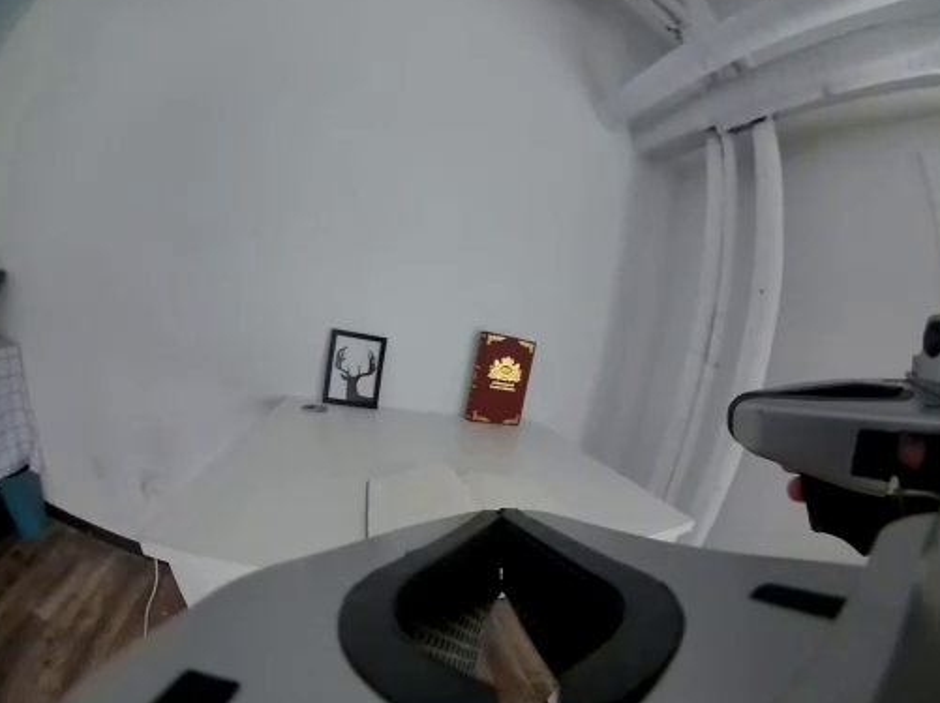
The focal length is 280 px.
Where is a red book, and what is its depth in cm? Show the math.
Position in the image: (501, 366)
Opposite edges: (471, 374), (526, 386)
Apparent span = √((526 − 471)² + (386 − 374)²) = 56 px
Physical span ≈ 17.9 cm
Distance from the camera = focal length × physical span / apparent span = 280 × 17.9 / 56 = 89.5 cm
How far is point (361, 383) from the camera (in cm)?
74.2
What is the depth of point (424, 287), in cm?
77.8
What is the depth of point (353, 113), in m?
0.610
